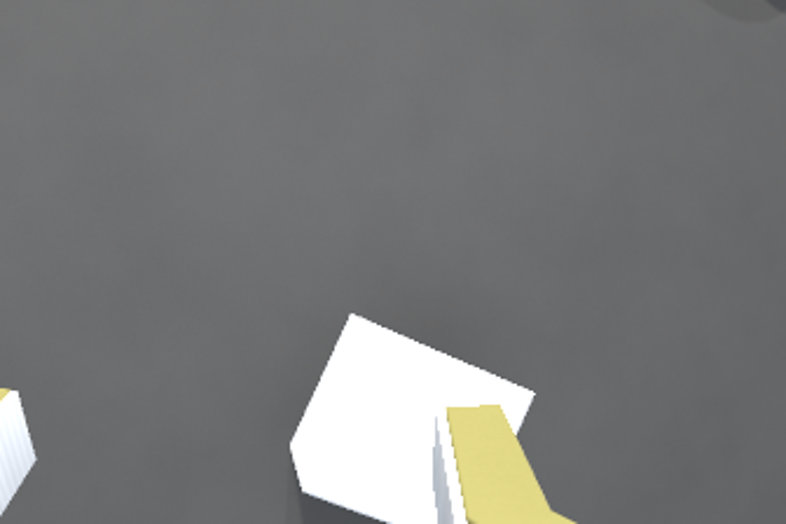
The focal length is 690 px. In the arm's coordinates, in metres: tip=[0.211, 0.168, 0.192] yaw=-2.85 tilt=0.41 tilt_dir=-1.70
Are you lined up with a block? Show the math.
Block: pixel (387, 424)
Spot straight below the gripper: (229, 349)
Error right in the image ≈ 0.039 m
Error up in the image ≈ -0.013 m
Image right, in the arm's axes = (cos(yaw), sin(yaw)) = (cos(-2.85), sin(-2.85)) = (-0.958, -0.287)
Image up, in the arm's axes = (-sin(yaw), cos(yaw)) = (0.287, -0.958)
Move = error right × image right + error up × image up = 0.039 × (-0.958, -0.287) + (-0.013) × (0.287, -0.958) = (-0.041, 0.001) m
Goal = tip + move = (0.211, 0.168) + (-0.041, 0.001) = (0.170, 0.169) m
Distance to move = √((-0.041)² + 0.001²) = 0.041 m
Lined up (within 0.02 m)? 0.041 ≥ 0.02, so no
